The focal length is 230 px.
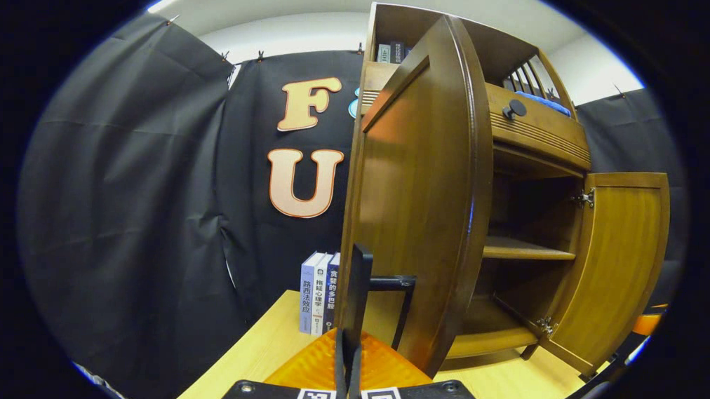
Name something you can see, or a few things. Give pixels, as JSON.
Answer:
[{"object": "door handle", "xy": [358, 294]}]

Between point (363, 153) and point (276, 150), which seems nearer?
point (363, 153)

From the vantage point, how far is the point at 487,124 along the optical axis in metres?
0.10

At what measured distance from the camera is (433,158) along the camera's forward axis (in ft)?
0.44

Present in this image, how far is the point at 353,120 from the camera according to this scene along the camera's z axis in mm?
901

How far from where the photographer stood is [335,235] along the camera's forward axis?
90.0cm

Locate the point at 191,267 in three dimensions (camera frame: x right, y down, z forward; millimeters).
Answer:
(-711, 314, 739)

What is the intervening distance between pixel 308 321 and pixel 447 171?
0.64 meters

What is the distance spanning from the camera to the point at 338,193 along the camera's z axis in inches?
35.25

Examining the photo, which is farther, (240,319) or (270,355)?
(240,319)

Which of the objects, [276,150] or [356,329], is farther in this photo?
[276,150]

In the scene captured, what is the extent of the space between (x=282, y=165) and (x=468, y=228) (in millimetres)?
916

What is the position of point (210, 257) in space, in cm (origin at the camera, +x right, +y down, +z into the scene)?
(-64.9, 28.0, 82.0)

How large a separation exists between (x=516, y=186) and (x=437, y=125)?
0.74m

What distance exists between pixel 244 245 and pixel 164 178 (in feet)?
1.64

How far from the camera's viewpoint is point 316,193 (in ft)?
2.96

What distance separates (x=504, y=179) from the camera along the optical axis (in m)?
0.67

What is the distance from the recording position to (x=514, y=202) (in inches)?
25.86
